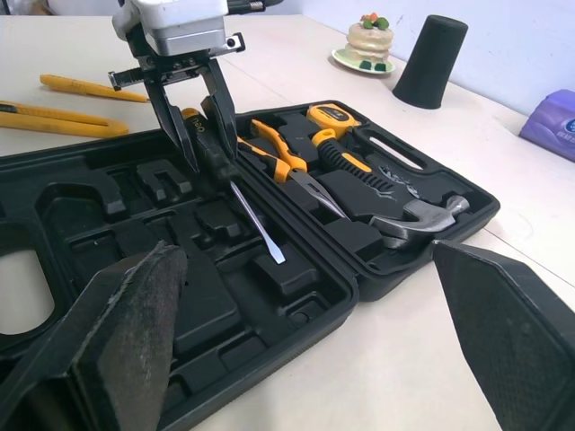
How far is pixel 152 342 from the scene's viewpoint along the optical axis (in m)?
0.07

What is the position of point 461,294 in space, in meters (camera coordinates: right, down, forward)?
(0.043, 0.020, 0.086)

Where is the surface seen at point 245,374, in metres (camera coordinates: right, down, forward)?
(-0.019, 0.074, 0.160)

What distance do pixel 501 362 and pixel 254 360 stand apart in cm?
12.0

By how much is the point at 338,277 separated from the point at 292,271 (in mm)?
29

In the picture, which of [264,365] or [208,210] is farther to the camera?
[208,210]

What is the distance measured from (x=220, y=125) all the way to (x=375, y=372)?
21.0 centimetres

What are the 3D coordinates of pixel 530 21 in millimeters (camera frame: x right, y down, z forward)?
(399, -317, 569)

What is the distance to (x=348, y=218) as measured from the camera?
0.884 ft

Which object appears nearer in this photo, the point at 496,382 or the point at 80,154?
the point at 496,382

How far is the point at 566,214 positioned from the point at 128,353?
457 millimetres

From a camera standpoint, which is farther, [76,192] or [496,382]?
[76,192]

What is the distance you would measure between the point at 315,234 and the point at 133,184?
0.15 metres

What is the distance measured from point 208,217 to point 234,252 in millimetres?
33

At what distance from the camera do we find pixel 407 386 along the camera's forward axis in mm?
197

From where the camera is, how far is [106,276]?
70 millimetres

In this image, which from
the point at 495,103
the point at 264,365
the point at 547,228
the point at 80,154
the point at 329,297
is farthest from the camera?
the point at 495,103

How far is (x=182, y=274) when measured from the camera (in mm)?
101

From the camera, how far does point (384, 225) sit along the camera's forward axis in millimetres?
266

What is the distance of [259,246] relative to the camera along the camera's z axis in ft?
0.79

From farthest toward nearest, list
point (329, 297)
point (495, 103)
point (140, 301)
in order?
1. point (495, 103)
2. point (329, 297)
3. point (140, 301)

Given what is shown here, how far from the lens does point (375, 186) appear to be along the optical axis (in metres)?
0.30

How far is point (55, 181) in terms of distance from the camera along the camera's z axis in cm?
24.9
